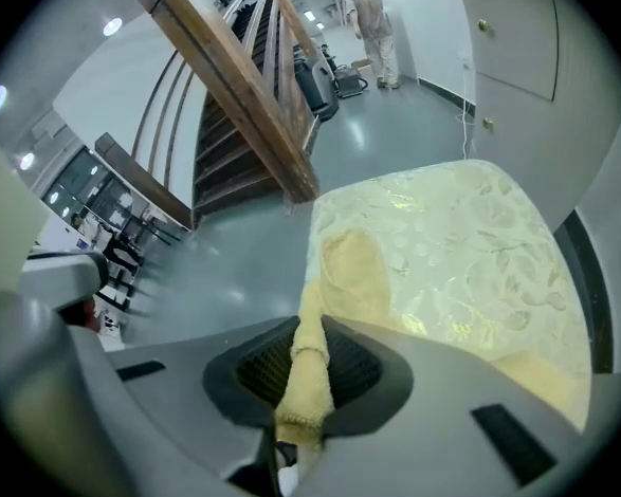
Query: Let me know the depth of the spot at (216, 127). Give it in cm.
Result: 124.6 cm
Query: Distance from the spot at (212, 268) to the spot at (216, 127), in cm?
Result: 142.8 cm
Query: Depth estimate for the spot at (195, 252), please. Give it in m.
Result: 1.276 m
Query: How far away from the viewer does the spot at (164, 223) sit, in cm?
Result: 153.6 cm
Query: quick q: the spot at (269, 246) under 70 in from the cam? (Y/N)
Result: Y
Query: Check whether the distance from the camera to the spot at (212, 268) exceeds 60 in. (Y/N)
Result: N
